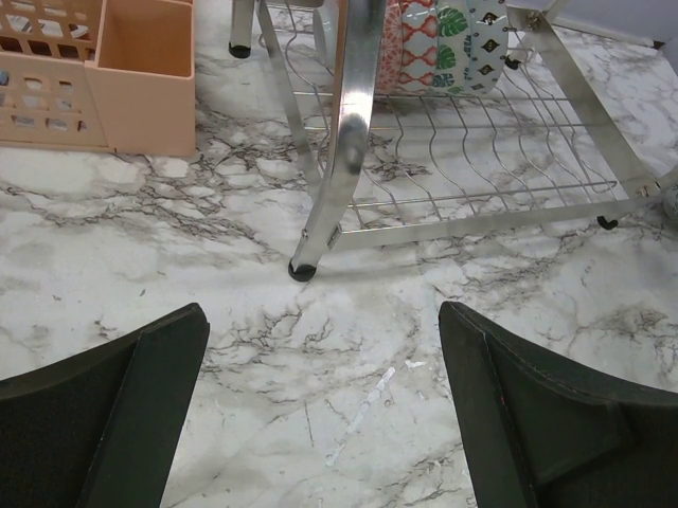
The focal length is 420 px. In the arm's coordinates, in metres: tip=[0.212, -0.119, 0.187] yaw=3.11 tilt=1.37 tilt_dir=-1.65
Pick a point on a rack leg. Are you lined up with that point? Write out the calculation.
Rack leg: at (238, 18)
Where the gripper would land, going straight down: (267, 395)
Gap right in the picture ≈ -0.062 m
Gap up in the picture ≈ 0.351 m
Picture right, in the arm's axes = (cos(yaw), sin(yaw)) = (cos(3.11), sin(3.11)) = (-1.000, 0.032)
Picture up, in the arm's axes = (-sin(yaw), cos(yaw)) = (-0.032, -1.000)
Move = gap right * picture right + gap up * picture up = -0.062 * (-1.000, 0.032) + 0.351 * (-0.032, -1.000) = (0.051, -0.353) m
Goal = tip + move = (0.212, -0.119) + (0.051, -0.353) = (0.263, -0.472) m
Distance to move = sqrt(0.051^2 + (-0.353)^2) = 0.357 m
Lined up (within 0.02 m)? 0.357 >= 0.02, so no
